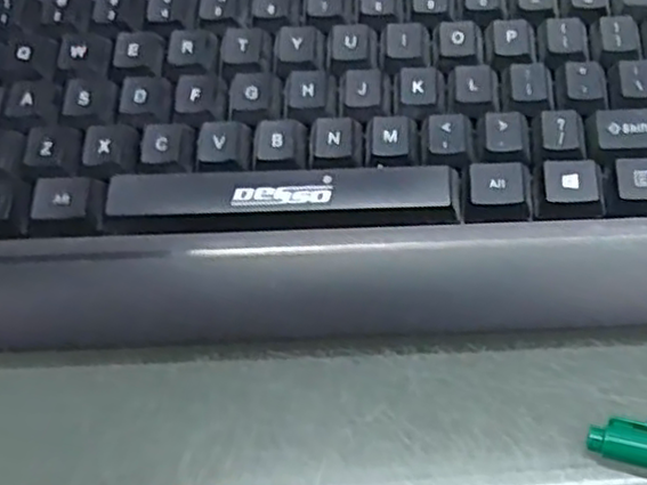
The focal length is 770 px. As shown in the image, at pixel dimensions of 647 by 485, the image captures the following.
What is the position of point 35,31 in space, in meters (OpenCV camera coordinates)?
(-0.099, -0.075, 0.301)

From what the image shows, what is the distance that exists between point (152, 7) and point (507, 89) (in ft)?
0.430

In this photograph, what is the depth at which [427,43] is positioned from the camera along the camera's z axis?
27.0 cm

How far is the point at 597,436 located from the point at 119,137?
0.602 feet

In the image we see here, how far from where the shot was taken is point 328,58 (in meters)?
0.275

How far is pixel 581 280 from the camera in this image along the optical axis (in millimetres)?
240

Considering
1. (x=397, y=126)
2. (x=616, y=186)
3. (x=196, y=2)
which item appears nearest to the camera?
(x=616, y=186)

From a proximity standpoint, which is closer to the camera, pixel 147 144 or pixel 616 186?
pixel 616 186

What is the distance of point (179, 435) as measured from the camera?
10.10 inches

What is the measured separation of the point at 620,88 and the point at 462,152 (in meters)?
0.060

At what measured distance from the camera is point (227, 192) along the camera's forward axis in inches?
10.22

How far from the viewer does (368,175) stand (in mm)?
256

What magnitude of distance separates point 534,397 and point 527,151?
0.266 feet

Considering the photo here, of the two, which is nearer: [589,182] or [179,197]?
[589,182]

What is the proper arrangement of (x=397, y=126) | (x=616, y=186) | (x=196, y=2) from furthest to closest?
(x=196, y=2) → (x=397, y=126) → (x=616, y=186)

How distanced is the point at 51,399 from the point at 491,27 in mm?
192

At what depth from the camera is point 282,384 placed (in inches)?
10.24

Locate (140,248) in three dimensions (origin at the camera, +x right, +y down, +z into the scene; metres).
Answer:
(-0.057, 0.002, 0.270)

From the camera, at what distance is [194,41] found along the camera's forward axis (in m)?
0.288

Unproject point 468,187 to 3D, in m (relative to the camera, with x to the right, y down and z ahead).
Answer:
(0.048, -0.018, 0.246)

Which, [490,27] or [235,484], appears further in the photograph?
[490,27]

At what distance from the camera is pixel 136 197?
26.7 cm
